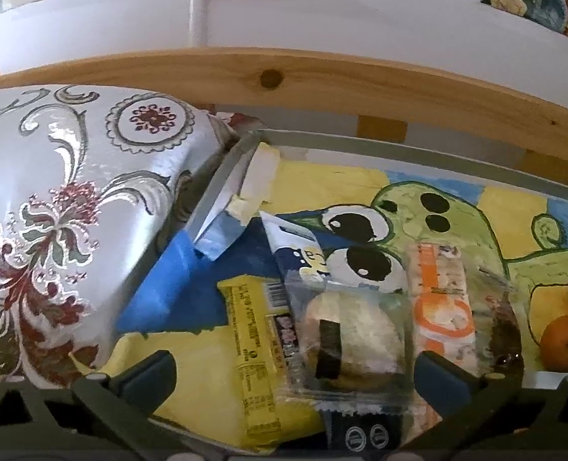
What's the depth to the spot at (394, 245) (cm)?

25.6 cm

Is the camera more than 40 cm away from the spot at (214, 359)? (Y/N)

N

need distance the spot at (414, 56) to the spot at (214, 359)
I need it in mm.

347 mm

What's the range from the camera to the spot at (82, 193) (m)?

0.213 m

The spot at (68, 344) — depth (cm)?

17.2 cm

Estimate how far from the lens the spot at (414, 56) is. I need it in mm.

348 mm

